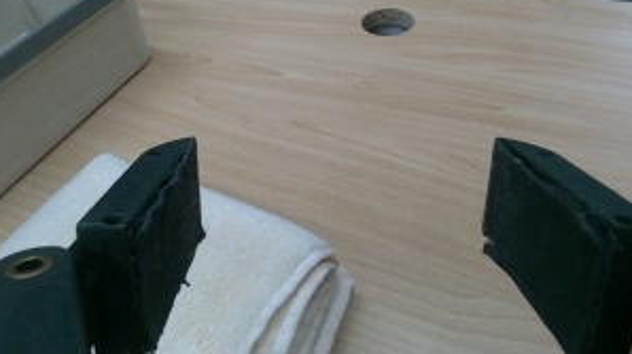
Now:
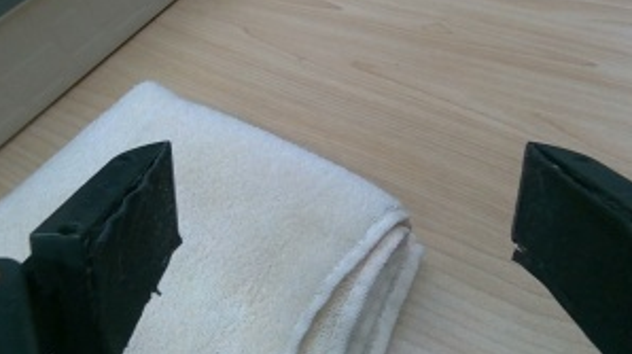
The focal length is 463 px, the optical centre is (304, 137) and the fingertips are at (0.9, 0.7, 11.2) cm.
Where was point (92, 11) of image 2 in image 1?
[54, 93]
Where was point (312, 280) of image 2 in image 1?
[250, 315]
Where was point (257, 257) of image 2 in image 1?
[204, 300]
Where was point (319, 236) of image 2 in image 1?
[255, 276]
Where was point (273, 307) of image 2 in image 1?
[219, 343]
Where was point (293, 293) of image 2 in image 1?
[235, 329]
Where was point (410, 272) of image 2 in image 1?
[342, 303]
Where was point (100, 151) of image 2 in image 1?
[63, 217]
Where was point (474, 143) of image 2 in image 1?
[400, 185]
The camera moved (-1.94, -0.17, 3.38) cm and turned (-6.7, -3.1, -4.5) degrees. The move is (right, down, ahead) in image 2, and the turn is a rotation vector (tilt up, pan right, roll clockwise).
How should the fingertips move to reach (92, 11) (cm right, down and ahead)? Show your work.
Match in image 1: (54, 93)
Lens distortion: small
Without the rotation = (54, 93) rotated by (6.7, 3.1, 4.5) degrees = (87, 21)
Parallax in y = 21 - 11 = 10 px
Pixels from centre = 21 - 137 = -116 px
Depth = (focal length × move down - pixels from centre × move ahead) / parallax = (463 × (-0.17) - (-116) × 3.38) / 10 = (-78.71 - (-392.08)) / 10 = 313.37 / 10 = 31.3 cm
Right of the camera ≈ -14.5 cm
Down from the camera ≈ -8.6 cm
From the fingertips = (right, down, depth) - fingertips = (-14.5, -8.6, 31.3) - (0.9, 0.7, 11.2) = (-15.4, -9.3, 20.1) cm
Is that point where the fingertips would close? no
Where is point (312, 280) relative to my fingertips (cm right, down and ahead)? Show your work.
Match in image 1: (250, 315)
Lens distortion: small
Without the rotation = (250, 315) rotated by (6.7, 3.1, 4.5) degrees = (266, 251)
Parallax in x = 266 - 312 = -46 px
Pixels from centre = 266 - 304 = -38 px
Depth = (focal length × move right - pixels from centre × move ahead) / parallax = (463 × (-1.94) - (-38) × 3.38) / (-46) = (-898.22 - (-128.44)) / (-46) = -769.78 / (-46) = 16.7 cm
Right of the camera = (x - centre x) × depth / focal length = (312 - 304) × 16.7 / 463 = 0.3 cm
Down from the camera = (y - centre y) × depth / focal length = (280 - 137) × 16.7 / 463 = 5.2 cm
From the fingertips = (right, down, depth) - fingertips = (0.3, 5.2, 16.7) - (0.9, 0.7, 11.2) = (-0.6, 4.5, 5.5) cm
Is that point where the fingertips would close? no
